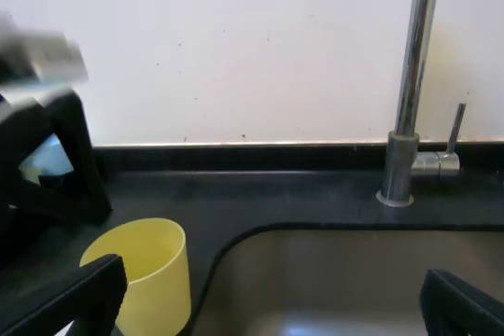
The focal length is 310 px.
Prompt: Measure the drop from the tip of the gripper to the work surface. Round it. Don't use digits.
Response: seventeen centimetres

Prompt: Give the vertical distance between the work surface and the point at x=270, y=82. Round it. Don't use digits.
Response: fifteen centimetres

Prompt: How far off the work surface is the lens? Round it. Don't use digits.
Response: twenty-four centimetres

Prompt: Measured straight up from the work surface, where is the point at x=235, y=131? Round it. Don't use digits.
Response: seven centimetres

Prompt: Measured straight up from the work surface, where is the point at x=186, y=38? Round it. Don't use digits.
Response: twenty-one centimetres

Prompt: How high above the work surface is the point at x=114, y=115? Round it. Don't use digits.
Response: ten centimetres

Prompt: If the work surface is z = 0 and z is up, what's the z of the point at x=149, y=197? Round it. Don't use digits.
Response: zero centimetres

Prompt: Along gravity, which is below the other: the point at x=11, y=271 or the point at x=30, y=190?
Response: the point at x=11, y=271

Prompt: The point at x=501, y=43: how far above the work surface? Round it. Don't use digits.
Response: nineteen centimetres

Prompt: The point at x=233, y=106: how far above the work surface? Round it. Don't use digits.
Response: eleven centimetres

